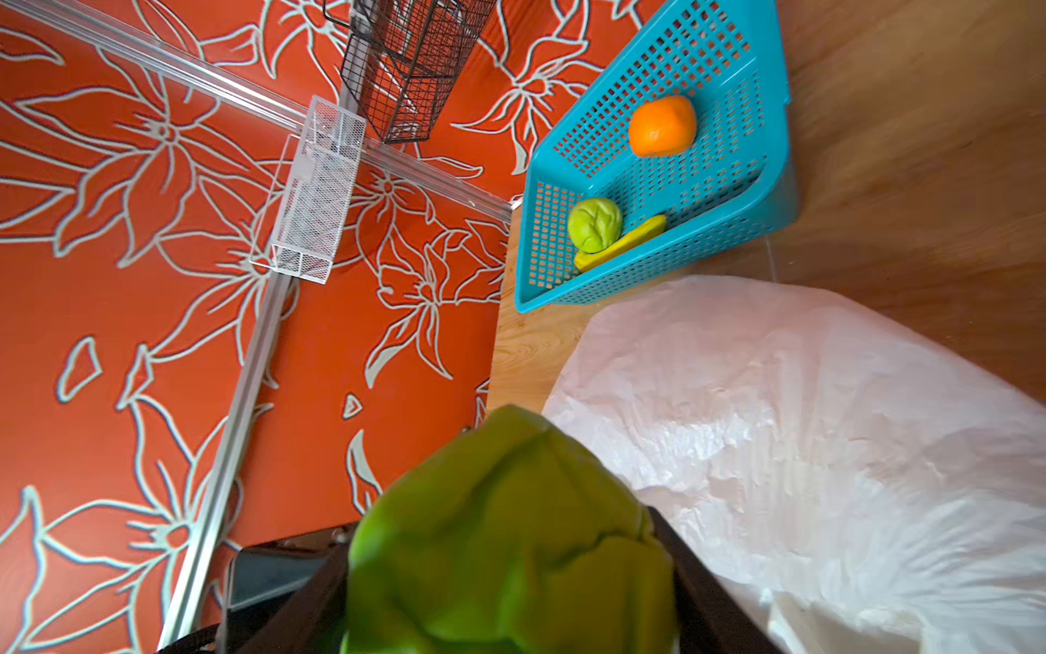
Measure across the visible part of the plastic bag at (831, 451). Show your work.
True size ≈ 14.7 cm
Opposite edges: (761, 594), (895, 322)
Apparent size = √((895 - 761)² + (594 - 322)²) = 303 px
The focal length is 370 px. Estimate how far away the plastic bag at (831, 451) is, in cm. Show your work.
Distance from the camera = focal length · true size / apparent size = 370 · 14.7 / 303 = 18.0 cm
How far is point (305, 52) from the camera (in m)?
0.587
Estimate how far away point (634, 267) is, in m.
0.386
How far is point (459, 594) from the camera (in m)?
0.062
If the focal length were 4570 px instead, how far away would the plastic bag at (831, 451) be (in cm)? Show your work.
Distance from the camera = focal length · true size / apparent size = 4570 · 14.7 / 303 = 221.7 cm
